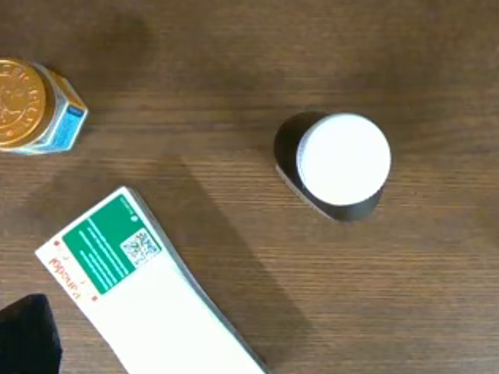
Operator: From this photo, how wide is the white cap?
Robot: about 1.2 in
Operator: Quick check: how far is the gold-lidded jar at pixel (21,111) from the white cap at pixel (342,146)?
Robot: about 5.8 in
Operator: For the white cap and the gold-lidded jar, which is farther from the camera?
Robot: the gold-lidded jar
